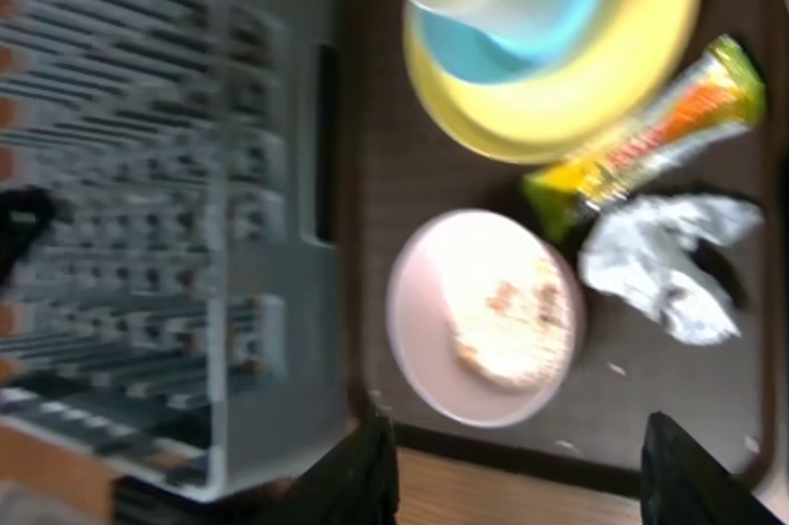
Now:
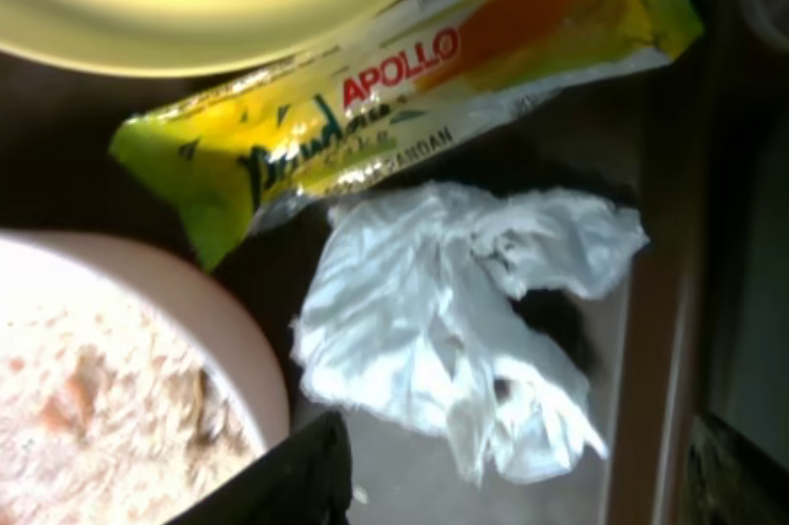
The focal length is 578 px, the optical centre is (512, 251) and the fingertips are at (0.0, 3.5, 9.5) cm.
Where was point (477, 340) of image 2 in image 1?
[662, 264]
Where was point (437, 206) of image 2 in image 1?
[645, 205]
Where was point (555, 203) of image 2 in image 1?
[705, 201]
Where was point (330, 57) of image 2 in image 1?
[601, 145]
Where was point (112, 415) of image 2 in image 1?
[513, 305]
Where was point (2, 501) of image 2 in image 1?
[469, 340]
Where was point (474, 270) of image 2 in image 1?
[663, 234]
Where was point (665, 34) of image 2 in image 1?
[749, 115]
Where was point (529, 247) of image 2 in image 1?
[693, 224]
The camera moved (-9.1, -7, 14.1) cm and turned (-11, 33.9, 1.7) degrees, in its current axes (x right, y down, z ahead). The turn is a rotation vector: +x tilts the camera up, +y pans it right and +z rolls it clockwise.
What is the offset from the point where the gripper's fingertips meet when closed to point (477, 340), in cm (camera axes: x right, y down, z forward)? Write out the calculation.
Match in image 1: (662, 264)
Lens distortion: small
Without the rotation = (662, 264) rotated by (11, -33.9, -1.7) degrees = (306, 148)
Parallax in y = 148 − 340 = -192 px
Pixels from centre = 148 − 251 = -103 px
Depth = (focal length × move down − pixels from centre × move ahead) / parallax = (578 × (-7) − (-103) × 14.1) / (-192) = (-4046 − (-1452.3)) / (-192) = -2593.7 / (-192) = 13.5 cm
Right of the camera = (x − centre x) × depth / focal length = (477 − 512) × 13.5 / 578 = -0.8 cm
Down from the camera = (y − centre y) × depth / focal length = (340 − 251) × 13.5 / 578 = 2.1 cm
Offset = (right, down, depth) − fingertips = (-0.8, 2.1, 13.5) − (0.0, 3.5, 9.5) = (-0.8, -1.4, 4.0) cm
Between the fingers? no
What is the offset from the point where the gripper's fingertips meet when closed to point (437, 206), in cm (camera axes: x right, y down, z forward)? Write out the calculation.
Match in image 1: (645, 205)
Lens distortion: small
Without the rotation = (645, 205) rotated by (11, -33.9, -1.7) degrees = (285, 83)
Parallax in x = 285 − 437 = -152 px
Pixels from centre = 285 − 512 = -227 px
Depth = (focal length × move right − pixels from centre × move ahead) / parallax = (578 × (-9.1) − (-227) × 14.1) / (-152) = (-5259.8 − (-3200.7)) / (-152) = -2059.1 / (-152) = 13.5 cm
Right of the camera = (x − centre x) × depth / focal length = (437 − 512) × 13.5 / 578 = -1.8 cm
Down from the camera = (y − centre y) × depth / focal length = (206 − 251) × 13.5 / 578 = -1.1 cm
Offset = (right, down, depth) − fingertips = (-1.8, -1.1, 13.5) − (0.0, 3.5, 9.5) = (-1.8, -4.6, 4.0) cm
Between the fingers? no
